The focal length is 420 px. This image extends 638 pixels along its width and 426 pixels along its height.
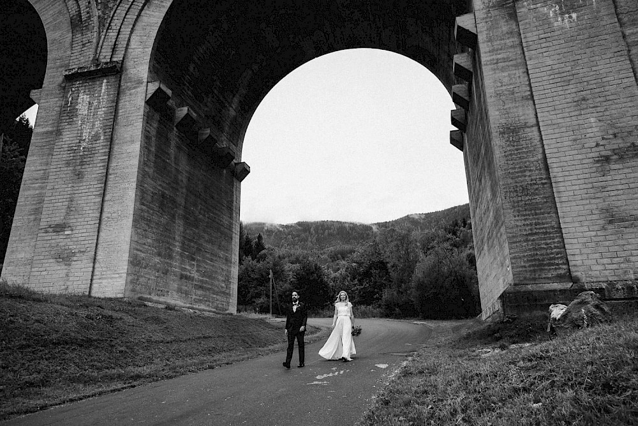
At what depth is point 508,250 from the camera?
910cm

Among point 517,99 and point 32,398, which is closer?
point 32,398

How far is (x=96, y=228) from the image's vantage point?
12.2 meters

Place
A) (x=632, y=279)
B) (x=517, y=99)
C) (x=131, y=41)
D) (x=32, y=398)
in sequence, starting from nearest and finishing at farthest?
(x=32, y=398) → (x=632, y=279) → (x=517, y=99) → (x=131, y=41)

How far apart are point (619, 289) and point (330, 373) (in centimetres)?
575

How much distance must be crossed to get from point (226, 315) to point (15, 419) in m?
10.7

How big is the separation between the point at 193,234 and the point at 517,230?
1066 centimetres

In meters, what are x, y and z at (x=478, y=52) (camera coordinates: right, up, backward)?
(4.12, 4.14, -10.91)

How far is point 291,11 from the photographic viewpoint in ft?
52.5

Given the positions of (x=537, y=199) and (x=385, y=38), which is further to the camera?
(x=385, y=38)

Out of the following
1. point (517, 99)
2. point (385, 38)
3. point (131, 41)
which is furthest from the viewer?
point (385, 38)

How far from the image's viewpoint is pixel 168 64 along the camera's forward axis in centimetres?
1464

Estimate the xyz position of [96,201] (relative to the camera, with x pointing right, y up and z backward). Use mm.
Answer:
(-6545, 338, -12469)

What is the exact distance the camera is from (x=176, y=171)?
47.7ft

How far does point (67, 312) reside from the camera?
9.21 metres

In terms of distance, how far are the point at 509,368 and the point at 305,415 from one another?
2.11 metres

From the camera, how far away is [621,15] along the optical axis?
9.89 meters

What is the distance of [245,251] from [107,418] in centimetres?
5883

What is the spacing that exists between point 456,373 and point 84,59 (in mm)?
15077

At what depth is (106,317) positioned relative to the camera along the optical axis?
31.9 ft

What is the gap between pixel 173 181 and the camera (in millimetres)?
14266

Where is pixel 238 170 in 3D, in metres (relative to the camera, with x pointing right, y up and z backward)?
(-3.53, 1.87, -18.55)

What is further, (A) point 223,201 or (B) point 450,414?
(A) point 223,201
